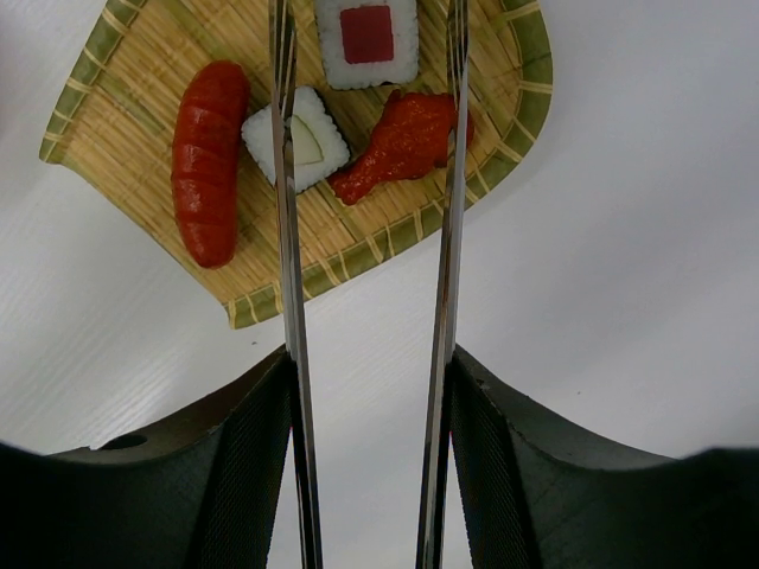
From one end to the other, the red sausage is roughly 90 millimeters.
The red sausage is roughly 27 millimeters across.
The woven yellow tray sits 212 millimeters from the camera.
